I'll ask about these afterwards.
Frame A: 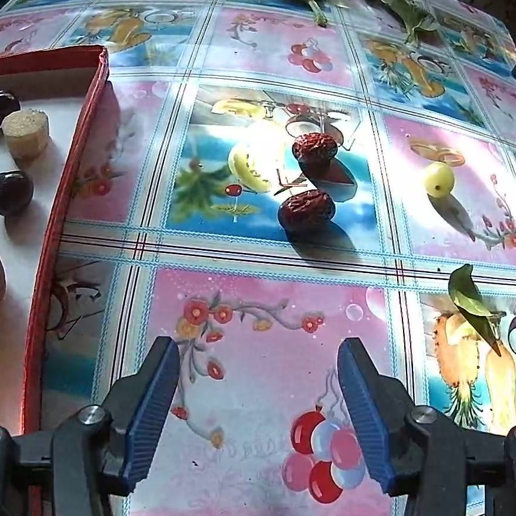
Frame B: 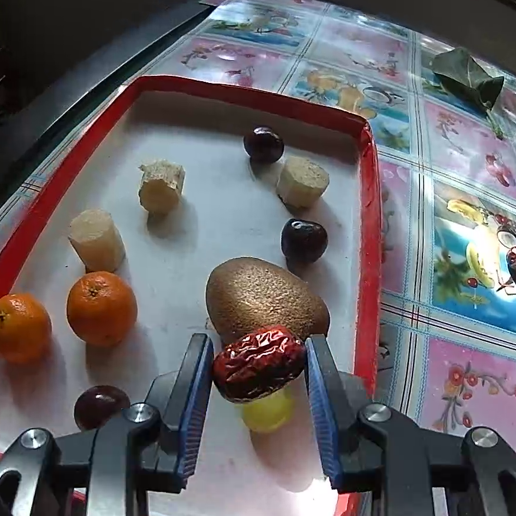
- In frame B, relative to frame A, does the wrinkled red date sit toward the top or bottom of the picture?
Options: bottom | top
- bottom
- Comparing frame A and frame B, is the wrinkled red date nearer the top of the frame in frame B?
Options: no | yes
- no
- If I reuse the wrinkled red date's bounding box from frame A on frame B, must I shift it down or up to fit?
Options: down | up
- down
